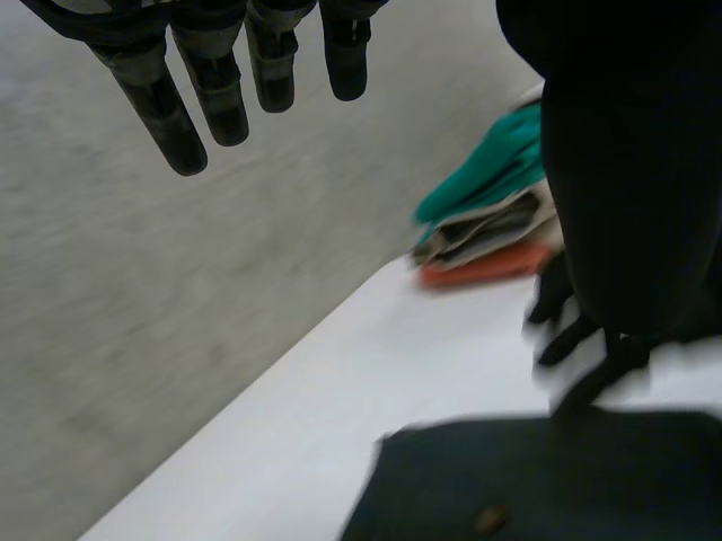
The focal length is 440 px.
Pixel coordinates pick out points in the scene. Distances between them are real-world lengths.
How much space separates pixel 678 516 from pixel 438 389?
0.732 feet

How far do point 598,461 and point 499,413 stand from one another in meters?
0.091

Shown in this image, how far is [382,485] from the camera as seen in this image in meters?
0.344

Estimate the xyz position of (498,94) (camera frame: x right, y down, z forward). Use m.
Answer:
(0.469, -0.623, 1.520)

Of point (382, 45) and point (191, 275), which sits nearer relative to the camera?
point (191, 275)

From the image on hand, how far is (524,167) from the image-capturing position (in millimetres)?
511

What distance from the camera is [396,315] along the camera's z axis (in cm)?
65.7

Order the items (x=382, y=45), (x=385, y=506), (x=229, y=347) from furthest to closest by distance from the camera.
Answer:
1. (x=382, y=45)
2. (x=229, y=347)
3. (x=385, y=506)

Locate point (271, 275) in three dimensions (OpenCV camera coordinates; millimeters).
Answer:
(-153, 2, 750)

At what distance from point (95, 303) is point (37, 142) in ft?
0.682

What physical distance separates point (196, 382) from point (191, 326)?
0.081 m

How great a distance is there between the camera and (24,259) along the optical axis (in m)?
0.509

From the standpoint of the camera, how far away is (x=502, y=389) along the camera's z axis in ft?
1.272

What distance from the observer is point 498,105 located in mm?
1506

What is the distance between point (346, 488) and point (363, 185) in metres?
0.696

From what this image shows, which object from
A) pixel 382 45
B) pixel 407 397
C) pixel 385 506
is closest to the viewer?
pixel 385 506

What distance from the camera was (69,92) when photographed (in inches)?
22.40

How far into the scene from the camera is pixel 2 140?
0.511 metres

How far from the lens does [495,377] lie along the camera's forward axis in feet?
1.338

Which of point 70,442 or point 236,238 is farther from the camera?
point 236,238

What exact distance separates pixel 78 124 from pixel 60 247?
0.166 m

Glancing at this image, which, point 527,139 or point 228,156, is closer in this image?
point 527,139

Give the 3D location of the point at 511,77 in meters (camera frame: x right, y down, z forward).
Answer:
(0.555, -0.733, 1.634)
